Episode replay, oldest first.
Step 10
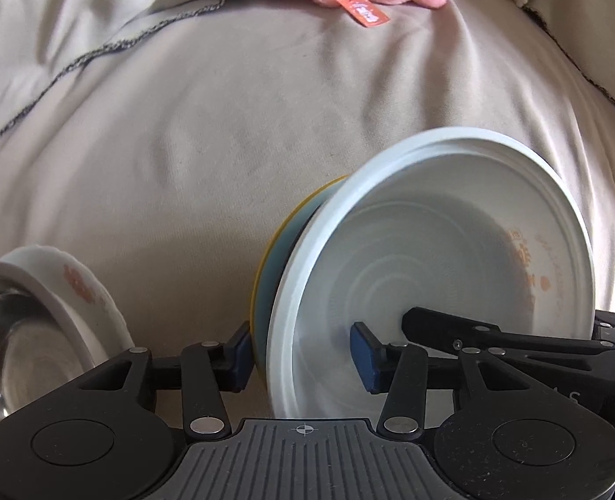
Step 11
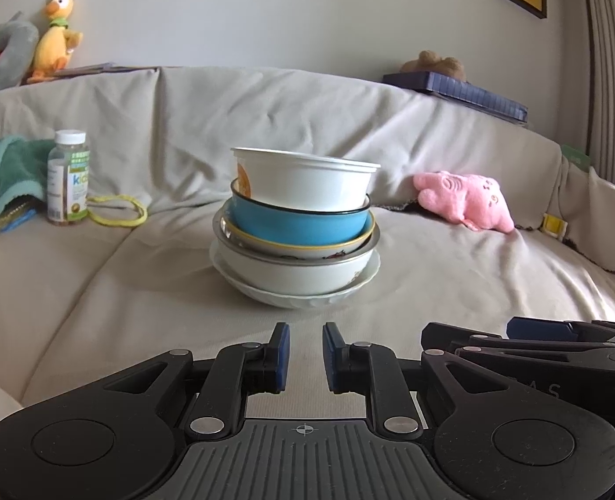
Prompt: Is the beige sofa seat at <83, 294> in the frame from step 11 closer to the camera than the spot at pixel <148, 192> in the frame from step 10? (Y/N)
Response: N

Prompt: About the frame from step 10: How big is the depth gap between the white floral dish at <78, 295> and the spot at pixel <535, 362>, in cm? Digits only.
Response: 7.6

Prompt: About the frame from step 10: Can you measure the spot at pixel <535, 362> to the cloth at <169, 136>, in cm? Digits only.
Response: 26.4

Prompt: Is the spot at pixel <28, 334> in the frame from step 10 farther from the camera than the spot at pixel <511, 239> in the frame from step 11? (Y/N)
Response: N

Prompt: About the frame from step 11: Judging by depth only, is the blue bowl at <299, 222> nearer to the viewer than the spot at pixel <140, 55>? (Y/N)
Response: Y

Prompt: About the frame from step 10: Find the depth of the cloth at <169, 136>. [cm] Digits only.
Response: 22.9

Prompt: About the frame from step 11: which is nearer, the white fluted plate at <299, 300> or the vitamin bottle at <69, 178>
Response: white fluted plate

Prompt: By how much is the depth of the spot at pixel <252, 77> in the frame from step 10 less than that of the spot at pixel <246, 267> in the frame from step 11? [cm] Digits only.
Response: 4.0

